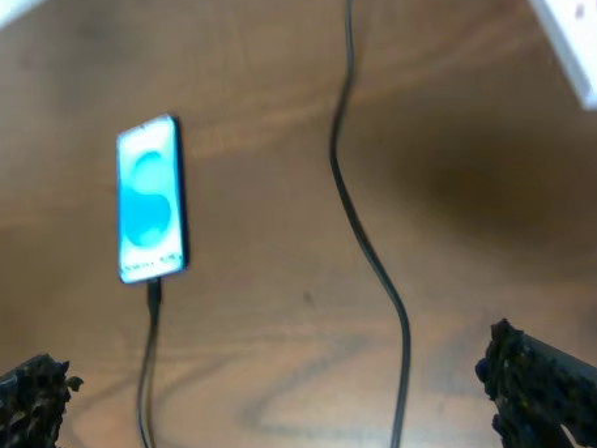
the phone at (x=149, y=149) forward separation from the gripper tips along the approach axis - 34 cm
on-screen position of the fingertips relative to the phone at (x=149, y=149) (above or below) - below
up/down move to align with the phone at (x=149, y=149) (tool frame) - down by 4 cm
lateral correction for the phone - left by 11 cm
